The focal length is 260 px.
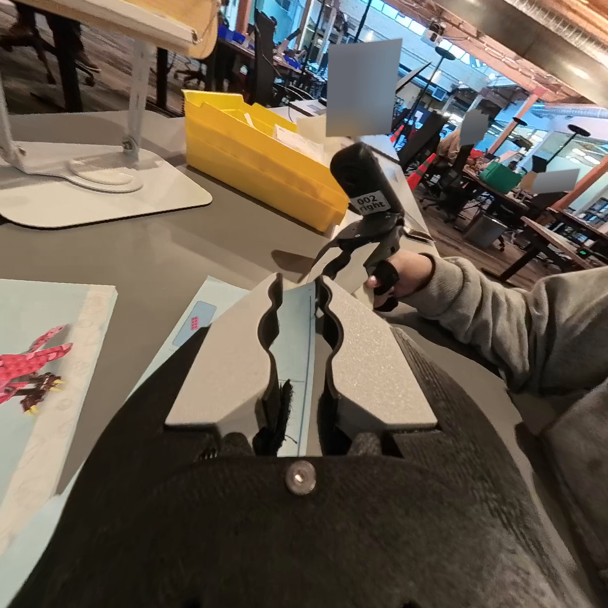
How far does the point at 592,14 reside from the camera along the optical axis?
363.2 centimetres

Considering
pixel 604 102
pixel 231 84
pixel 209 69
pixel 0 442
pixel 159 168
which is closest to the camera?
pixel 0 442

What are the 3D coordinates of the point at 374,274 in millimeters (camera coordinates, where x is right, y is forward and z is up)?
(72, 262, 30)

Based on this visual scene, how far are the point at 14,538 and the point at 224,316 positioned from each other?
13.7 centimetres

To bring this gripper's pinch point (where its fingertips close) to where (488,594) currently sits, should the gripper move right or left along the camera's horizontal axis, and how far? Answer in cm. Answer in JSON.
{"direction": "right", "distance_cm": 2.7}

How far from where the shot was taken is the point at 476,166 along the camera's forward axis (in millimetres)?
4209

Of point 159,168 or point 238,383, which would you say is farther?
point 159,168

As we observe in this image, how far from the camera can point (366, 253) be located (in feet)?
0.84

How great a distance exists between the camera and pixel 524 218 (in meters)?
2.76

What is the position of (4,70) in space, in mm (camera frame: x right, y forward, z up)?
(-2166, 1845, 1687)

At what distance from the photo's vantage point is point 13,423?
138 mm

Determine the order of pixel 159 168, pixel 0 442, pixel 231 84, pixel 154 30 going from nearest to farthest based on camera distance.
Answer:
pixel 0 442 < pixel 154 30 < pixel 159 168 < pixel 231 84

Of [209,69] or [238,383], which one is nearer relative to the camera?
[238,383]

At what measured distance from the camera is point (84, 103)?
6.452ft

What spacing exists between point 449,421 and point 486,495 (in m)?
0.02

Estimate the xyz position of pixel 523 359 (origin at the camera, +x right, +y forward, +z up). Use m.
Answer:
(0.304, 0.353, -0.077)

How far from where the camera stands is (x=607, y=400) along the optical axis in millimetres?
250

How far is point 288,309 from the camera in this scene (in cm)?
28.6

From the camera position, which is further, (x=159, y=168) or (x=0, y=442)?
(x=159, y=168)

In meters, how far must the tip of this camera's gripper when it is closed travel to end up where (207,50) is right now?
0.39

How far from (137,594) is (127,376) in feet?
0.56

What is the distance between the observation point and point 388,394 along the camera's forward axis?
0.07 metres

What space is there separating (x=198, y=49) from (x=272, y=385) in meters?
0.44

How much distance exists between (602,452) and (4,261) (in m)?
0.53

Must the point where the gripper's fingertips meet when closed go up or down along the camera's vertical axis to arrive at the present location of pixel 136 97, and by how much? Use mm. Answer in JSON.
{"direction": "up", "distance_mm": 245}

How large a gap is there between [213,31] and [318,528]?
503 millimetres

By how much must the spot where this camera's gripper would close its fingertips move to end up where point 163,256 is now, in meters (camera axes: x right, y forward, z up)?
(-0.148, 0.116, 0.035)
